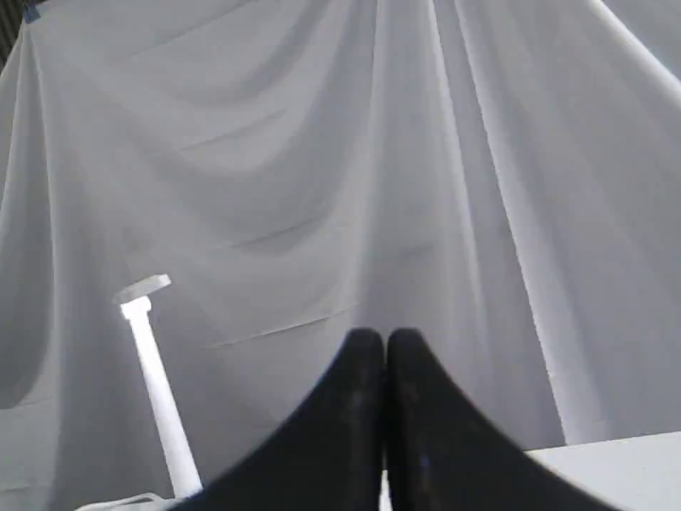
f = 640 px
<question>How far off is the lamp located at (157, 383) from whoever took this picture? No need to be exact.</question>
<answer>approx. 0.77 meters</answer>
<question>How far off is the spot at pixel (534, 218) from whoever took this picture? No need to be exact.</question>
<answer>approx. 1.36 meters</answer>
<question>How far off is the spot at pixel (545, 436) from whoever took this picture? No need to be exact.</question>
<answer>approx. 1.43 meters</answer>
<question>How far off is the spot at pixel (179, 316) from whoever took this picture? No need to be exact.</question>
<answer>approx. 1.81 meters</answer>
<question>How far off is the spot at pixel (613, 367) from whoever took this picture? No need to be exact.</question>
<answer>approx. 1.36 meters</answer>
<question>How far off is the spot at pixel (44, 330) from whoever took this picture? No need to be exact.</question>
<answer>approx. 2.03 meters</answer>
